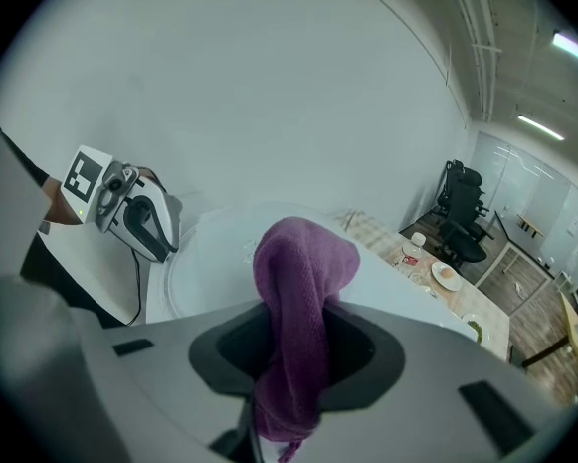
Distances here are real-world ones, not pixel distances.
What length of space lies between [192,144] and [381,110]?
1027mm

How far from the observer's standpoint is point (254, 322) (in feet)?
0.239

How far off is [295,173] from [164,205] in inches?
22.75

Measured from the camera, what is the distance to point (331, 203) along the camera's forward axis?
87.4 centimetres

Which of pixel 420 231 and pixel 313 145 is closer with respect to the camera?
pixel 313 145

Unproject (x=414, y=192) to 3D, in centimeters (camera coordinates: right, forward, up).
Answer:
(157.5, 150.4, 48.5)

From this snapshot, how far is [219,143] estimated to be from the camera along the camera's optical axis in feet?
1.489

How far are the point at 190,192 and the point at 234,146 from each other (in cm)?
23.1

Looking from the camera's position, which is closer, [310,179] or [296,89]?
[296,89]

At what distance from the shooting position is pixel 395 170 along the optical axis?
105.1 centimetres

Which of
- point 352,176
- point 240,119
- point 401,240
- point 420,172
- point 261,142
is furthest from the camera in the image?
point 420,172

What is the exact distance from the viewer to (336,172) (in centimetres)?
76.9

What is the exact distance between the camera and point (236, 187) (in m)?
0.570

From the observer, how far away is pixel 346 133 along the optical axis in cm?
66.1

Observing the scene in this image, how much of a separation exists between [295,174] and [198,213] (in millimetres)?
450

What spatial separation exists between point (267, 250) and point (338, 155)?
2.617ft

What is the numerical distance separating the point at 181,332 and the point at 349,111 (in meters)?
0.915

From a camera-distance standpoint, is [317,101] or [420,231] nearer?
[317,101]

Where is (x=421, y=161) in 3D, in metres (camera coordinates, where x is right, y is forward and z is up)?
(1.473, 1.230, 0.777)

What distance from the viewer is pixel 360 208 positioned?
1.056 meters

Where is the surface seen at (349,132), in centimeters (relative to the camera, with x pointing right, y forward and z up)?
(31.6, 66.7, 52.1)

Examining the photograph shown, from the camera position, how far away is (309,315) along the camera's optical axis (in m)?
0.074

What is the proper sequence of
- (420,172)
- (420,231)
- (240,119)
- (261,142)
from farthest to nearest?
(420,231) → (420,172) → (261,142) → (240,119)
